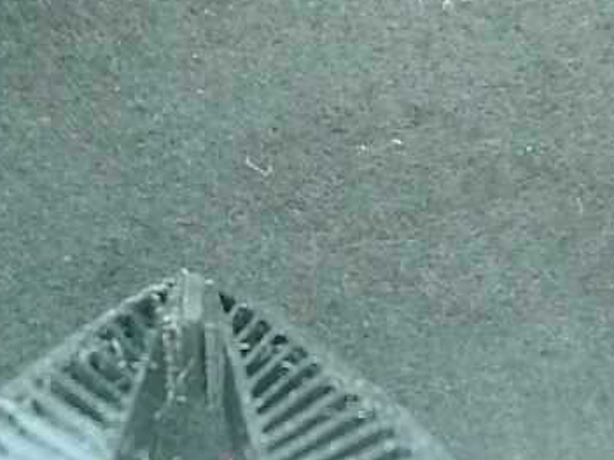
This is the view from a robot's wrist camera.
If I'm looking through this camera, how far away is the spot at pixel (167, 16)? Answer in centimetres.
14.9 centimetres.

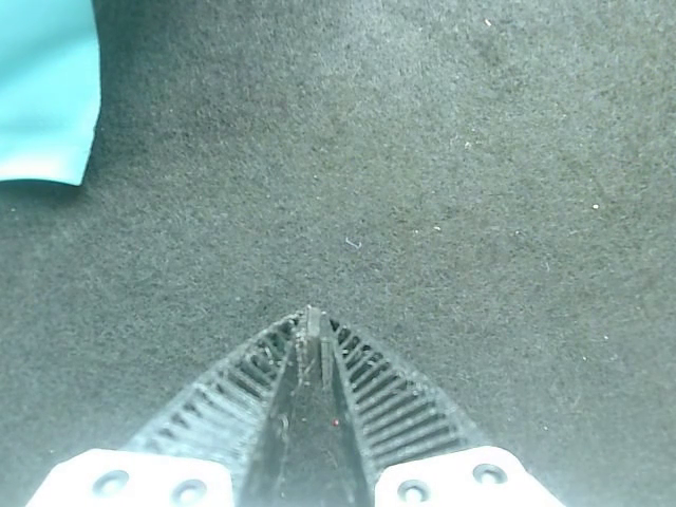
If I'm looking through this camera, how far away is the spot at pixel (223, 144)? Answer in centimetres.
15.7 centimetres.

